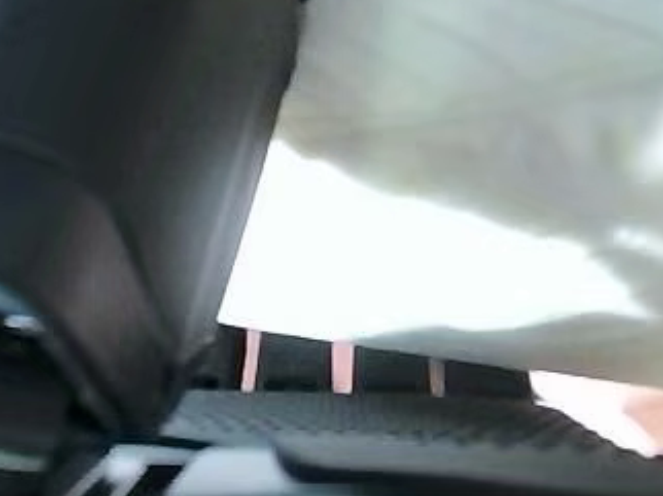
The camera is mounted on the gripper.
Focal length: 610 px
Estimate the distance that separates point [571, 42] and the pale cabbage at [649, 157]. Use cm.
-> 1.9 centimeters
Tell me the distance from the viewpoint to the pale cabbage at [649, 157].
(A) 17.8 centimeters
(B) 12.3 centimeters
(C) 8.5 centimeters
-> C
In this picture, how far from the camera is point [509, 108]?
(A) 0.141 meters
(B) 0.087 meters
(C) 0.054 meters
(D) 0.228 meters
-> B
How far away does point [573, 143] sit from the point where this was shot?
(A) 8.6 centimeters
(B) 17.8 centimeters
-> A
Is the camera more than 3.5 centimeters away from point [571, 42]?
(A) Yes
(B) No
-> A
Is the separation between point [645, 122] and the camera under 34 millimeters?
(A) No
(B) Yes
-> A
